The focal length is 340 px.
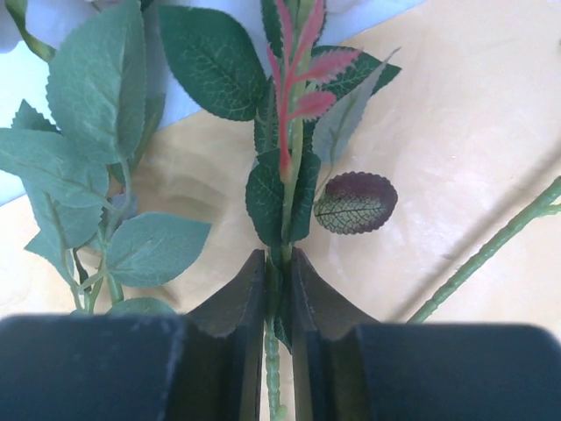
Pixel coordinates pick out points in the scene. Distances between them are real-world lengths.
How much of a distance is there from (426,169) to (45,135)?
135 millimetres

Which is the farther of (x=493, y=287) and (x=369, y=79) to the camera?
(x=493, y=287)

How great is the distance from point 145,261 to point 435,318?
0.125 m

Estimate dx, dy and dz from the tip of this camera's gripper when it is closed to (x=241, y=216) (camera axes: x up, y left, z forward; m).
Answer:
(0.017, 0.016, 0.003)

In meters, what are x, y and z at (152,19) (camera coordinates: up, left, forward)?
(0.080, 0.053, 0.139)

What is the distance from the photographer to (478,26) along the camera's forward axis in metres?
0.127

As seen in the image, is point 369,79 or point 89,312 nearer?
point 369,79

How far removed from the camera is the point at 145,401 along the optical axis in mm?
29

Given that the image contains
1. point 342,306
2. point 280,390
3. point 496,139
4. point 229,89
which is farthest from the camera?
point 280,390

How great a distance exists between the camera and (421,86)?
0.437ft

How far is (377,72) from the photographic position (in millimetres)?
117

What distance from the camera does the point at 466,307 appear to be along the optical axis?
5.77 inches

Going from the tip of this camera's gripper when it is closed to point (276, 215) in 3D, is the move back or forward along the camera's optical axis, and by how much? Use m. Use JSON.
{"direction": "back", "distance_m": 0.031}

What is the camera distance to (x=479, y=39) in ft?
0.418

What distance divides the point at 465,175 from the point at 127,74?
0.425ft

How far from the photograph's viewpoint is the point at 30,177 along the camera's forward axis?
0.112m

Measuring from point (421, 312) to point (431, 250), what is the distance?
0.089 feet

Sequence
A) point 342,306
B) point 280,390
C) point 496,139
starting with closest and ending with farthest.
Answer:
point 342,306, point 496,139, point 280,390

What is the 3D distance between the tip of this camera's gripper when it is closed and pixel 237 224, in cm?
2.3

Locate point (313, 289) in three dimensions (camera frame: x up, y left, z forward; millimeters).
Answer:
(-21, -9, 96)

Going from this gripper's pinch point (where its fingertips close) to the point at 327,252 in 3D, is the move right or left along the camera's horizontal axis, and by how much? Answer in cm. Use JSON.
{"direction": "right", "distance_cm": 2.1}

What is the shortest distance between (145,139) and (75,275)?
7.1 cm

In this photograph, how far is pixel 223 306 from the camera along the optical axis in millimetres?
84

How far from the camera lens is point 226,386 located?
5.3 cm

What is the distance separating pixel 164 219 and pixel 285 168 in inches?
2.14

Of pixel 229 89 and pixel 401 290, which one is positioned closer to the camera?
pixel 229 89

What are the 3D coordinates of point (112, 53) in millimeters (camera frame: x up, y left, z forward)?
(48, 50, 101)
